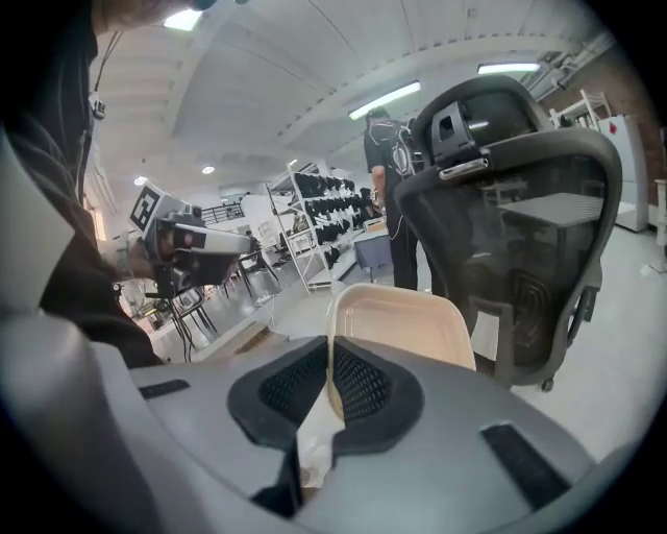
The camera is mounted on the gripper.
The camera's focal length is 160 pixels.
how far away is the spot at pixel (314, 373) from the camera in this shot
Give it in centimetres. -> About 8.8 centimetres
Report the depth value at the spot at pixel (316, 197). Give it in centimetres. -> About 240.3 centimetres
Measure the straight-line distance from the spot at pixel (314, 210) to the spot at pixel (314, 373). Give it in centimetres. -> About 239.7 centimetres
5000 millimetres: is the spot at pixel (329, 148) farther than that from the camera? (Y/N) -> N
